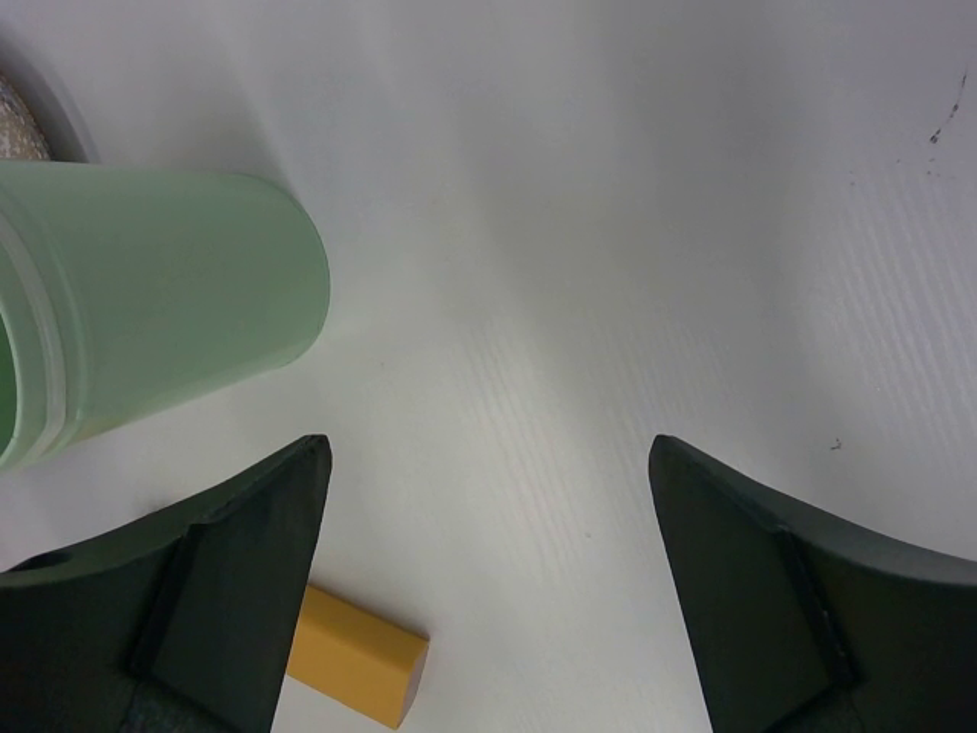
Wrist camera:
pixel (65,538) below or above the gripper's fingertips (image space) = below
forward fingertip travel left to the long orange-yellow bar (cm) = 1.1
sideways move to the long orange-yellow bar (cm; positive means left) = 7.4
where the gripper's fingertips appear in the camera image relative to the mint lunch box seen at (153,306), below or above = below
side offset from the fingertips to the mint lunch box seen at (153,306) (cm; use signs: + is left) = 11.8
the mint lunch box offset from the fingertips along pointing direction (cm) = 7.1
